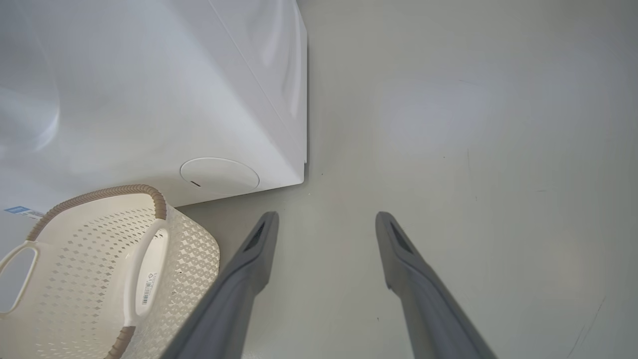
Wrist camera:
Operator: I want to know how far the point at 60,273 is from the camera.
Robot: 14.7 inches
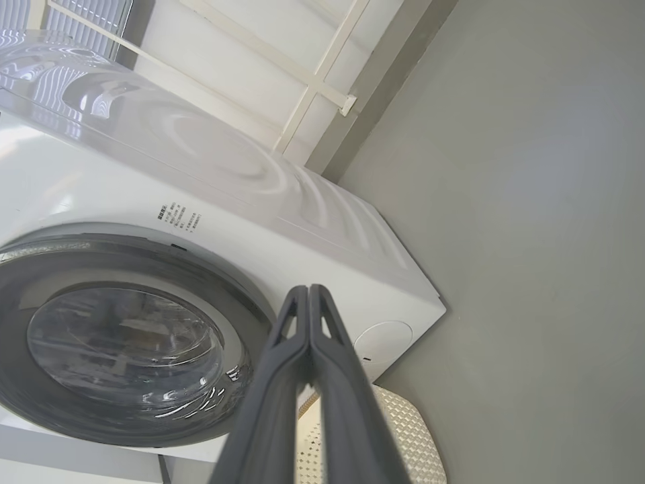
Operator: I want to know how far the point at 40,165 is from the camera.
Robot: 12.2 inches
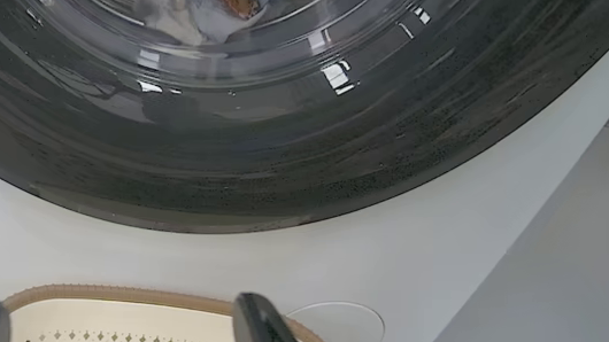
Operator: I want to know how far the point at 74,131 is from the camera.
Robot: 13.0 inches
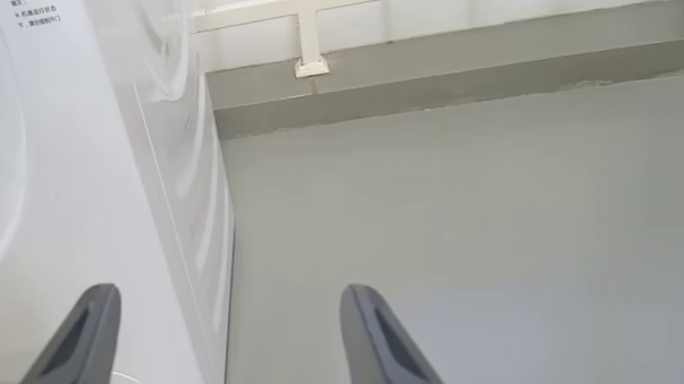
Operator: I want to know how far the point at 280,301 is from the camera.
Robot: 29.8 inches
